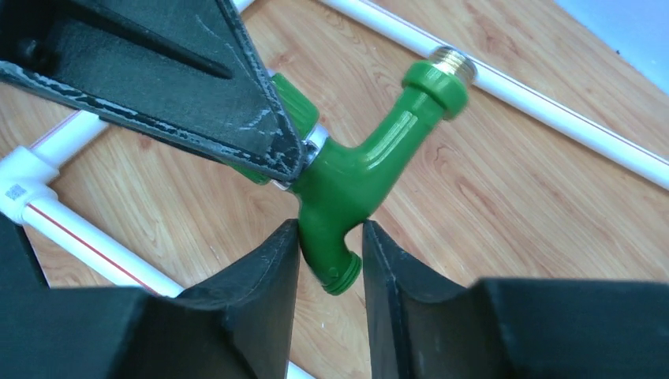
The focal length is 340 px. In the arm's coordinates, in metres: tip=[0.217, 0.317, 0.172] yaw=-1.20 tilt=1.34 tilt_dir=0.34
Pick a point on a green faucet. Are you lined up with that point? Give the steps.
Green faucet: pixel (342, 185)
Spot straight below the gripper: (317, 228)
Error right in the image ≈ 0.006 m
Error up in the image ≈ 0.005 m
Image right, in the arm's axes = (cos(yaw), sin(yaw)) = (cos(-1.20), sin(-1.20)) = (0.362, -0.932)
Image up, in the arm's axes = (-sin(yaw), cos(yaw)) = (0.932, 0.362)
Move = error right * image right + error up * image up = 0.006 * (0.362, -0.932) + 0.005 * (0.932, 0.362) = (0.007, -0.004) m
New position = tip + move = (0.217, 0.317) + (0.007, -0.004) = (0.224, 0.313) m
Distance to move = sqrt(0.007^2 + (-0.004)^2) = 0.008 m
Lined up (within 0.02 m)? 0.008 < 0.02, so yes
